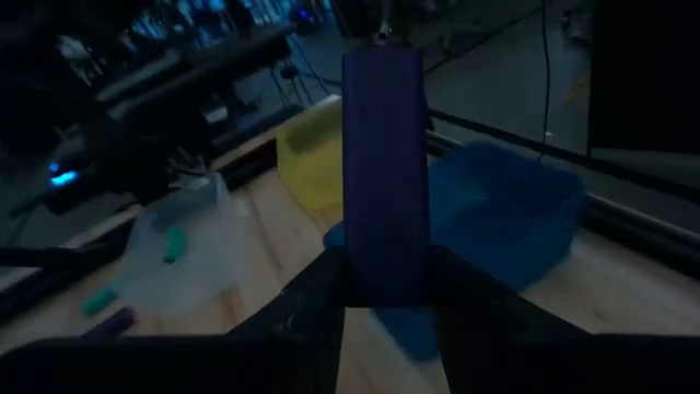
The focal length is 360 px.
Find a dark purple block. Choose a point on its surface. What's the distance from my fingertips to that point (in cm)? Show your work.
Where the fingertips would meet: at (387, 258), depth: about 10.9 cm
Dark purple block: at (385, 178), depth: about 9.8 cm
Forward = object depth - fingertip depth = 9.8 - 10.9 = -1.1 cm
Right of the fingertips: about -0.2 cm
Down from the fingertips: about -2.4 cm
Straight-line distance = sqrt(forward^2 + right^2 + down^2) = sqrt((-1.1)^2 + (-0.2)^2 + (-2.4)^2) = 2.6 cm
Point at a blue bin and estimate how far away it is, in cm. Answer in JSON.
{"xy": [506, 201], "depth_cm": 34.7}
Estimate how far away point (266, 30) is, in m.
0.943
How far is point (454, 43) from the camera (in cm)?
324.7
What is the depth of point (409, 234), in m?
0.095
